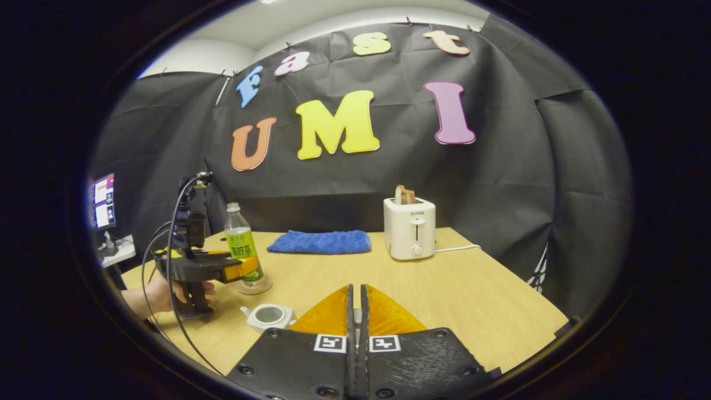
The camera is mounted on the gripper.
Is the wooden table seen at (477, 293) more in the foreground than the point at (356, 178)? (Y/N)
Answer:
Y
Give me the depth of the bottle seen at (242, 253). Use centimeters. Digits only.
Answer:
30.8
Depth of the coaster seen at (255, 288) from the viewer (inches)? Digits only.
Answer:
12.7
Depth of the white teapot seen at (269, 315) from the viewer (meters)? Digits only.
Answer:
0.182
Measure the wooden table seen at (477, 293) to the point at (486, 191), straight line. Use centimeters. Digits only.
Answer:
47.0
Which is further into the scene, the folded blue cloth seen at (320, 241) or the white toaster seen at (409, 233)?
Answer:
folded blue cloth
